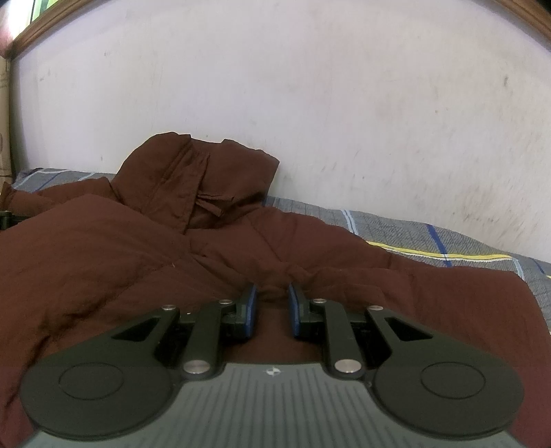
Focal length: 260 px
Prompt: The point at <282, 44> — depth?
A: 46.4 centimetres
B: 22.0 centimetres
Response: B

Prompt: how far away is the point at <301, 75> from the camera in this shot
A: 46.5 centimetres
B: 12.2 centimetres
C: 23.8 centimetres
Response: C

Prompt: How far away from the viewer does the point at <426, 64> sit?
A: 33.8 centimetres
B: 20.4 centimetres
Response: B

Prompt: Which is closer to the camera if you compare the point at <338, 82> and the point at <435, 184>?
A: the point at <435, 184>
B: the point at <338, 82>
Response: B

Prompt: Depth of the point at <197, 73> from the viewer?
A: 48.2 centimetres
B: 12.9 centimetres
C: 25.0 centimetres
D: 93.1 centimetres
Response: C

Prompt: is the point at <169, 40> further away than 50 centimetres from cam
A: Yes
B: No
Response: B

